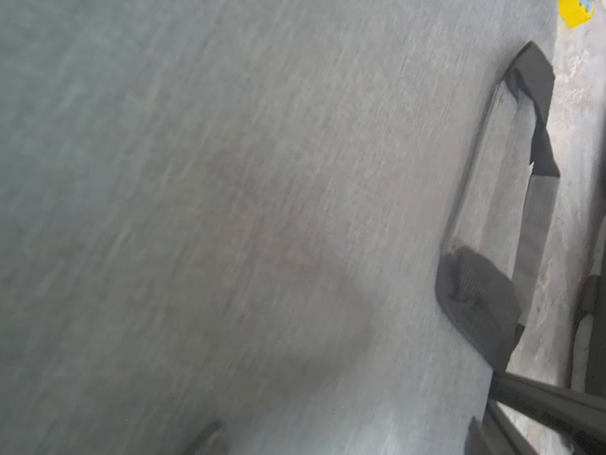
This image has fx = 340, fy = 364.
<question>What's the camera's distance to pixel (43,247)?
1. 56mm 2. 83mm</question>
<answer>2. 83mm</answer>
<question>What's farther from the viewpoint: pixel (547,303) or pixel (439,407)?
1. pixel (439,407) 2. pixel (547,303)</question>
<answer>2. pixel (547,303)</answer>
<question>Which is more close to camera, pixel (347,27) or pixel (136,174)?
1. pixel (347,27) 2. pixel (136,174)</question>
<answer>2. pixel (136,174)</answer>
<question>Could you tell me how far apart pixel (43,247) and pixel (136,174) really are?</question>
<answer>24mm</answer>
<question>Report the depth value at pixel (85,398).
1. 86mm 2. 180mm</question>
<answer>1. 86mm</answer>
<question>depth from camera for pixel (122,403)
1. 89mm 2. 152mm</question>
<answer>1. 89mm</answer>
